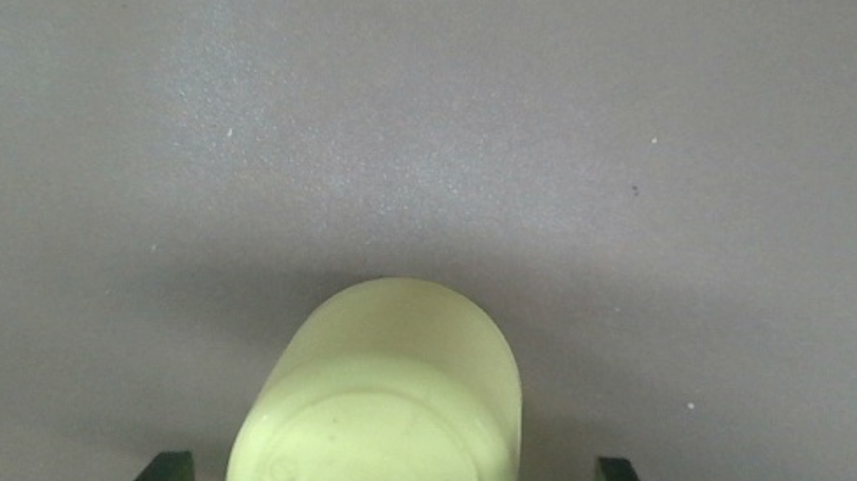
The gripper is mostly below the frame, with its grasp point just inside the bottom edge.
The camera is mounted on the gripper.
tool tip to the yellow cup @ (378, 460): 4.5cm.
